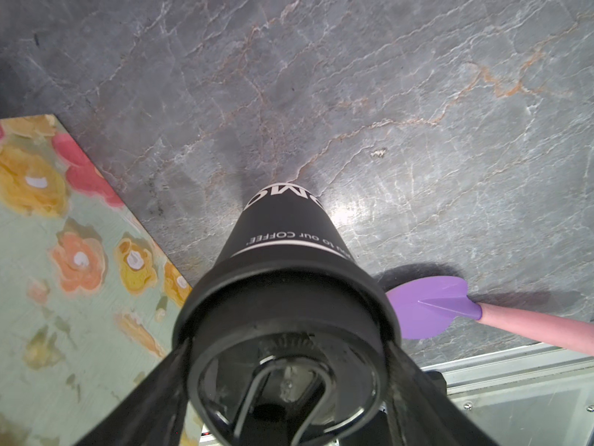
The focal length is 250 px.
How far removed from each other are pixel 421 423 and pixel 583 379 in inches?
15.73

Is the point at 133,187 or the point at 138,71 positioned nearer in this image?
the point at 138,71

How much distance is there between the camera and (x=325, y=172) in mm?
182

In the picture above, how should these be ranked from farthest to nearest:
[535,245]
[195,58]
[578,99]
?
1. [535,245]
2. [578,99]
3. [195,58]

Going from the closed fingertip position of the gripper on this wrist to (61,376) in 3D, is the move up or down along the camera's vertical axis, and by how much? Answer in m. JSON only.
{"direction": "down", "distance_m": 0.018}

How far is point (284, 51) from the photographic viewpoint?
14.7cm

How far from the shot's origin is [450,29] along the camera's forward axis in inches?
5.83

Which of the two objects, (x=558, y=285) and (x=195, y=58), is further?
(x=558, y=285)

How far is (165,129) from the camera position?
0.162m

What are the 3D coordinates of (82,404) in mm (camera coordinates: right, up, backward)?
(-101, -80, -116)

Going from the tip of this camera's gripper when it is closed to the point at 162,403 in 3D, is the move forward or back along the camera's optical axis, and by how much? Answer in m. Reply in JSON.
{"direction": "back", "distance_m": 0.031}

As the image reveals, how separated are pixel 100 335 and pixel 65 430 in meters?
0.039

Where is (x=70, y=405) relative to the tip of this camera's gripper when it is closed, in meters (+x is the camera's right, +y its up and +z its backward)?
(-0.097, -0.030, -0.015)

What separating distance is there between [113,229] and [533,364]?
1.425 ft

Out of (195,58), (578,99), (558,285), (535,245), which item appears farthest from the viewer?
(558,285)

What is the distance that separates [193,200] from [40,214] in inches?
3.29

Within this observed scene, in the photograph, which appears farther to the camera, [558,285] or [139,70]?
[558,285]

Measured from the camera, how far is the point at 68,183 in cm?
14.8

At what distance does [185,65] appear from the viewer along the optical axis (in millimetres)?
147

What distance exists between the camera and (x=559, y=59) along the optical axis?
159mm

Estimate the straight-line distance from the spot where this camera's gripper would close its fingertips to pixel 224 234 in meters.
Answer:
0.124

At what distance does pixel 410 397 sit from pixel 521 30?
199 millimetres

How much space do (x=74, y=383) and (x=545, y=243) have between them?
1.099 feet

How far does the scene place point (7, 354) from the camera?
9.6cm

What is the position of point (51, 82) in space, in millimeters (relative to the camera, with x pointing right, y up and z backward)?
(-153, 82, -146)

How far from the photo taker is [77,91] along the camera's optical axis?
0.149m

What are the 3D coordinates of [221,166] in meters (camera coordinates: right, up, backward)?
(-0.054, 0.038, -0.176)
